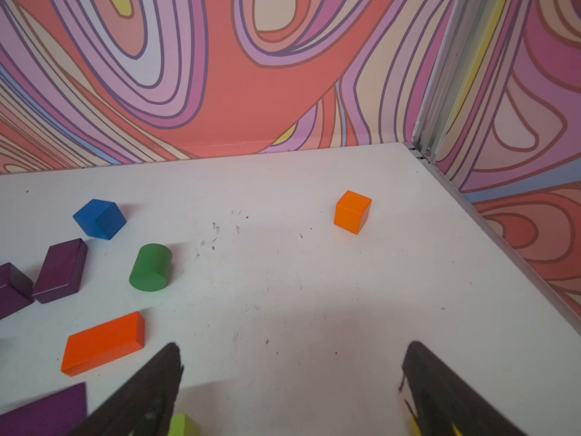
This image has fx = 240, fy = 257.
Judging by the photo, is the cube located at (101, 220) left of the gripper fingertips or right of them?
Left
Horizontally speaking, would a leftward step take the gripper toward the purple block located at (57, 283)?
Yep
